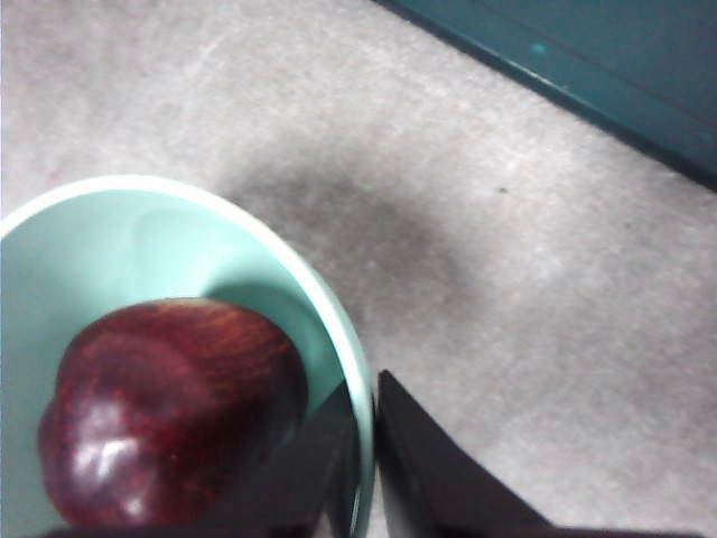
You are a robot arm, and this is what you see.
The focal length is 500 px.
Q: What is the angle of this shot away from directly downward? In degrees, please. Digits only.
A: 16
